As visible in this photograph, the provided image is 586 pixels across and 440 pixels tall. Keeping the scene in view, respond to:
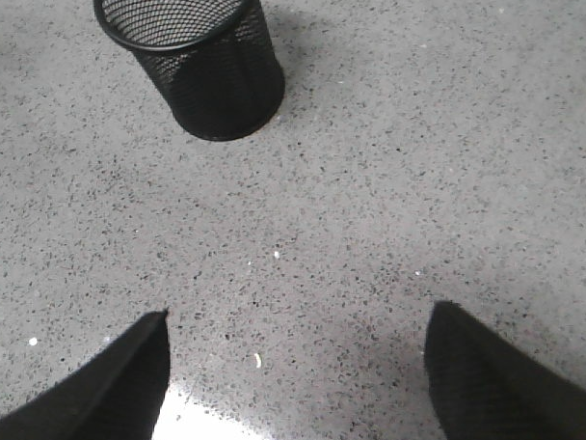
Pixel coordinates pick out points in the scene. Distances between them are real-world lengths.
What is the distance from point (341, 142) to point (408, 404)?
160 millimetres

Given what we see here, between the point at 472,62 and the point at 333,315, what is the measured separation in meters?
0.191

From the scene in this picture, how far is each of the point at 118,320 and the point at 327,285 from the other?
4.98 inches

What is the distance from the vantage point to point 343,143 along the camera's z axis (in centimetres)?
30.6

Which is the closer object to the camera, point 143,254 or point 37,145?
point 143,254

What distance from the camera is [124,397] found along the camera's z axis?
0.291 ft

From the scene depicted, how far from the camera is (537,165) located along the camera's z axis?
28.2cm

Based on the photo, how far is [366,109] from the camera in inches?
12.31

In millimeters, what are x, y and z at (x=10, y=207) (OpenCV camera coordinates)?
(-191, -8, 324)

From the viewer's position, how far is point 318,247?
0.933 ft

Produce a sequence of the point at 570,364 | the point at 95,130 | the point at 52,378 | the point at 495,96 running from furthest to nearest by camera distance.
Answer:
1. the point at 95,130
2. the point at 495,96
3. the point at 52,378
4. the point at 570,364

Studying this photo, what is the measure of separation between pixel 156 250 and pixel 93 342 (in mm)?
64

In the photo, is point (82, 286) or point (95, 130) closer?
point (82, 286)

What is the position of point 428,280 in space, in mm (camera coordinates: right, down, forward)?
(77, 34, 268)

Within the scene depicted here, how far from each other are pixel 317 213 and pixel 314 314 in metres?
0.061

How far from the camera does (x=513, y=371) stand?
8.1 cm

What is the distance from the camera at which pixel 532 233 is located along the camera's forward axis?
26.9cm

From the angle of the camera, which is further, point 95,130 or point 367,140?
point 95,130

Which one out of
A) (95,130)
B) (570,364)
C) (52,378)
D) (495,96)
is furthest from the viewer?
(95,130)

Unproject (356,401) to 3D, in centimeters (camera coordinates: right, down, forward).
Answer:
(3.3, 9.6, 25.2)

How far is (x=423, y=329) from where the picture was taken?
26.0cm

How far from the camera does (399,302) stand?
267mm

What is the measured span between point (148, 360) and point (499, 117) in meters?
0.271
